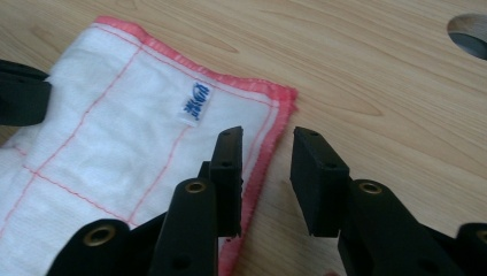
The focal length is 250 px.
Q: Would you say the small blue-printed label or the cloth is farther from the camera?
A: small blue-printed label
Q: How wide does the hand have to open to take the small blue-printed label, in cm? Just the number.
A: 1.2
